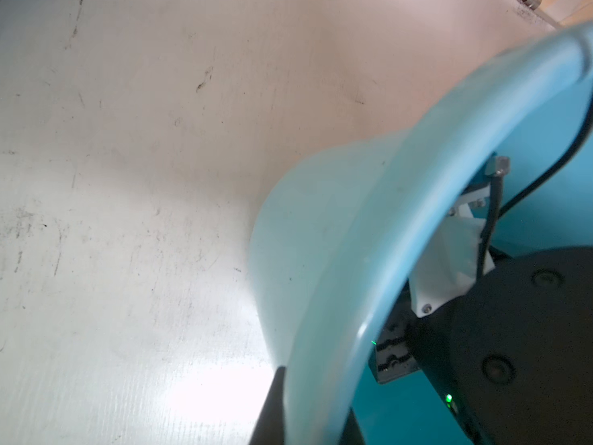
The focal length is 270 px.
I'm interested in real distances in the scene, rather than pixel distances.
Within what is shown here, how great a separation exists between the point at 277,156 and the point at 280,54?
0.093 meters

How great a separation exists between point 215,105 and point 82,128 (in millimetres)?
101

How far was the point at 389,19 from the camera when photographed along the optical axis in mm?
310

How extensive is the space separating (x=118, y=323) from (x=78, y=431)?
0.075m

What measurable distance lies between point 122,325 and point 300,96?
245 mm

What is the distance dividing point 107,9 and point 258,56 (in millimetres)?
119

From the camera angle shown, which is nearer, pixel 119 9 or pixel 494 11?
pixel 119 9

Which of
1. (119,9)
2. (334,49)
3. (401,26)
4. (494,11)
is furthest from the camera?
(494,11)

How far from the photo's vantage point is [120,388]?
0.212 metres

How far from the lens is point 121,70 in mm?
222

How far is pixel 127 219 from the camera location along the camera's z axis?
21.8 cm

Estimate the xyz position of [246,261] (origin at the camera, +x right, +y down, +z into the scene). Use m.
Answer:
(-0.045, 0.033, 0.246)

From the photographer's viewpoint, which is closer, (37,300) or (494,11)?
(37,300)

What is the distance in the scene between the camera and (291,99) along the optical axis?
0.876ft

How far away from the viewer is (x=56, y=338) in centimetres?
20.1

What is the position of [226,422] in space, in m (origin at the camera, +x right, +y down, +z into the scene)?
(-0.061, 0.165, 0.236)

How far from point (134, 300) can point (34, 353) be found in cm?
6.8

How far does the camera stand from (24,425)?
0.634 feet

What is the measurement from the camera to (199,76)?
0.241 meters

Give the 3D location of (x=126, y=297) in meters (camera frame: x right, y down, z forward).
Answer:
(-0.133, 0.056, 0.216)

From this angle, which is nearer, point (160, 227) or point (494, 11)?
point (160, 227)

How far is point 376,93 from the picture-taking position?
300 millimetres

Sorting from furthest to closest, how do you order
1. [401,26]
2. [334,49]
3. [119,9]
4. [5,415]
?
[401,26]
[334,49]
[119,9]
[5,415]
